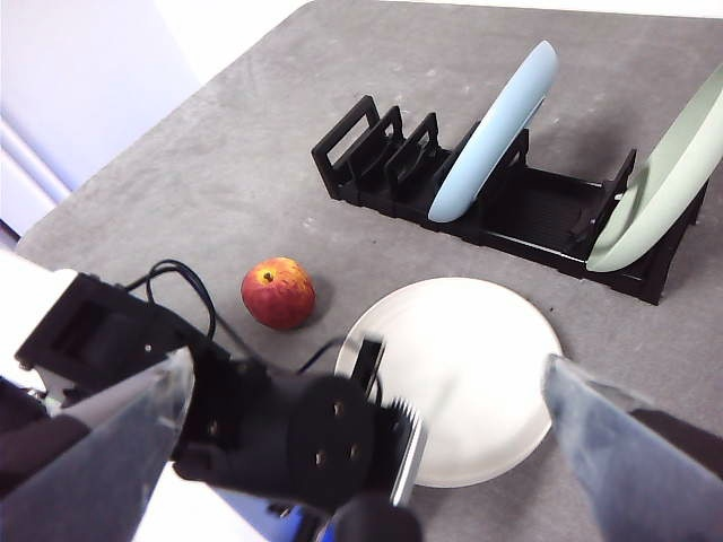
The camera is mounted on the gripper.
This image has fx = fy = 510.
Work out how far point [556, 512] is from point [678, 70]. [cm] Digits only.
56.3
the depth at point [198, 381]? [cm] Digits only.
24.1
i need the depth for point [214, 428]
[cm] Digits only.
22.8
which one is more distant point [270, 418] or point [428, 279]
point [428, 279]
So how far away from us is point [548, 330] in this picture? [cm] Digits only.
45.1
